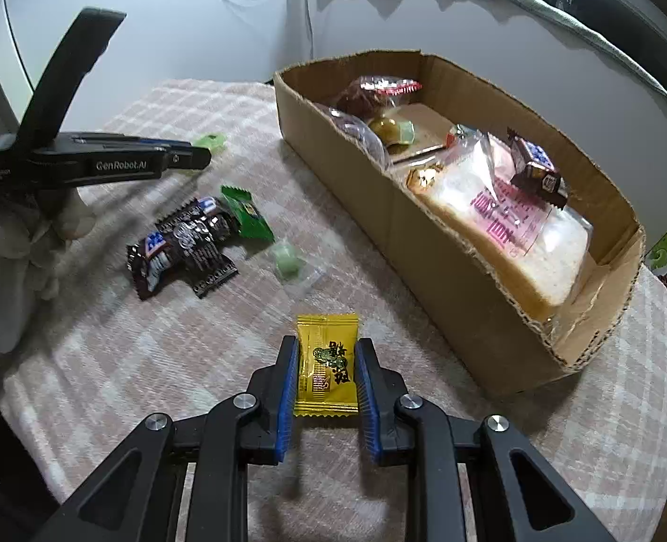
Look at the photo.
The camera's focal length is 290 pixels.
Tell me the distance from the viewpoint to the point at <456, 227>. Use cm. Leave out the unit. 13.9
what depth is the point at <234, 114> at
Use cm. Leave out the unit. 26.1
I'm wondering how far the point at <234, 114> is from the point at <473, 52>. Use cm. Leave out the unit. 52.2
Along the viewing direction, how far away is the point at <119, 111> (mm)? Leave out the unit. 306
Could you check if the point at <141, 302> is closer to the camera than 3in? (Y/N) N
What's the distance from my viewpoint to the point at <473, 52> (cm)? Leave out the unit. 42.8
